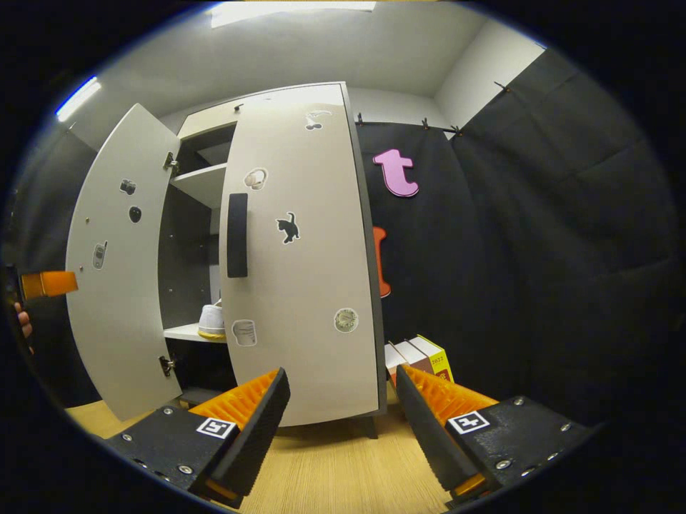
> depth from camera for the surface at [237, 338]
approx. 37.4 cm
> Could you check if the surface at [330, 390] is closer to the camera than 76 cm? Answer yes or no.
yes
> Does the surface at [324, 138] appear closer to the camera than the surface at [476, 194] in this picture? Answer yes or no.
yes
